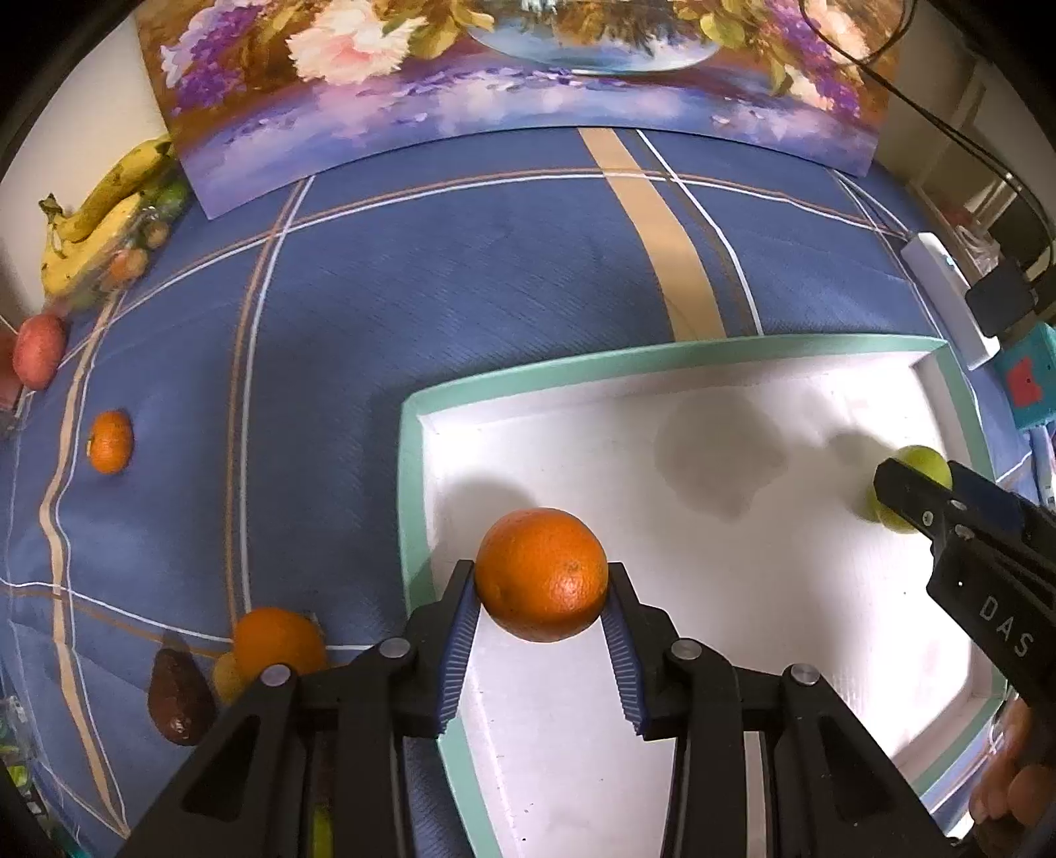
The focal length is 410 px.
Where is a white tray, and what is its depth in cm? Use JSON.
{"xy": [412, 474], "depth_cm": 11.8}
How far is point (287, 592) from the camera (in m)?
0.132
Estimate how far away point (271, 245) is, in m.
0.177
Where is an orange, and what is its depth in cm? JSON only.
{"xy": [540, 575], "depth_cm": 9.2}
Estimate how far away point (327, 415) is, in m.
0.149
